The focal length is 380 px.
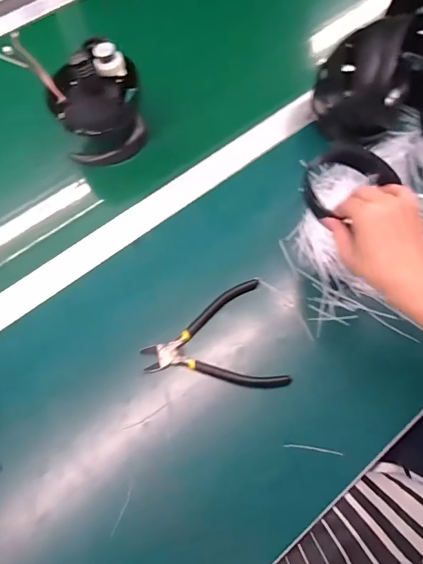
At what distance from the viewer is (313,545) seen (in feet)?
1.25

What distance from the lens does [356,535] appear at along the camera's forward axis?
355 millimetres

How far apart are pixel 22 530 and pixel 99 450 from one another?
0.299ft

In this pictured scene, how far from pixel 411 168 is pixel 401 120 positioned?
8.5 centimetres

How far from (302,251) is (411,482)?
0.26 m

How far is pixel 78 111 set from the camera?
1.532 ft

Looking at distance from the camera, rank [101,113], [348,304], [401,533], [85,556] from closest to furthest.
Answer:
[401,533], [85,556], [348,304], [101,113]

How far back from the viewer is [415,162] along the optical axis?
50.7 cm

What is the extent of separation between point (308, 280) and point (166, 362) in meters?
0.19

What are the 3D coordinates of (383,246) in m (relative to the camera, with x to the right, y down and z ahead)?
(0.148, -0.031, 0.330)

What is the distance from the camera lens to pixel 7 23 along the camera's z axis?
0.68 m

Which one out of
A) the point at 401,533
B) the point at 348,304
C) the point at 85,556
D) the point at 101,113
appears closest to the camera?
the point at 401,533

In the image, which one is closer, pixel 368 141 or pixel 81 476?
pixel 81 476

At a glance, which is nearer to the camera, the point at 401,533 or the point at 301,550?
the point at 401,533

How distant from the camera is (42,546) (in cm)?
35.0

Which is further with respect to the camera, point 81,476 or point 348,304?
point 348,304

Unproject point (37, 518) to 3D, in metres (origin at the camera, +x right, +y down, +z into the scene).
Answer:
(-0.163, 0.221, 0.359)

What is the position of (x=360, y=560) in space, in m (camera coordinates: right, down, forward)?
(0.121, 0.226, 0.312)

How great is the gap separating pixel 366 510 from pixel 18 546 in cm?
32.6

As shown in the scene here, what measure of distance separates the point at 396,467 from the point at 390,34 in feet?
1.68

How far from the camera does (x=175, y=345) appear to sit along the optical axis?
40.7 cm

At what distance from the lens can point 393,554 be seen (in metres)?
0.29

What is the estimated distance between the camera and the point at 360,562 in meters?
0.31
